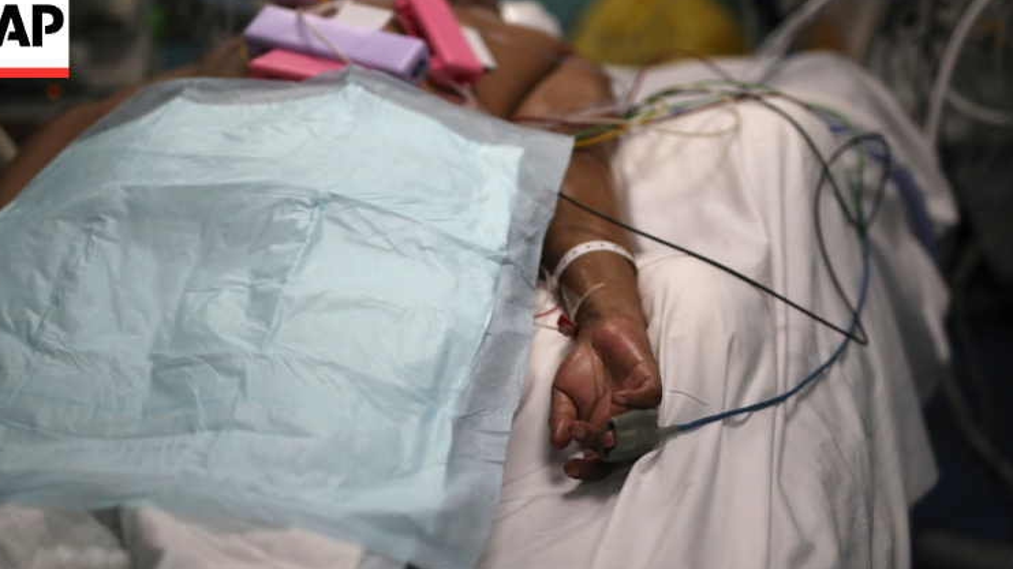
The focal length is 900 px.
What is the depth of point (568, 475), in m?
0.781
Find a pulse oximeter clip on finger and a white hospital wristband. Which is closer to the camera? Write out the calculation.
Pulse oximeter clip on finger: at (632, 435), depth: about 73.8 cm
White hospital wristband: at (590, 250), depth: about 93.9 cm
Comparison: 73.8 < 93.9
Closer: pulse oximeter clip on finger
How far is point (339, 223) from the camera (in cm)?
80.2
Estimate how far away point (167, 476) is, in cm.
65.4
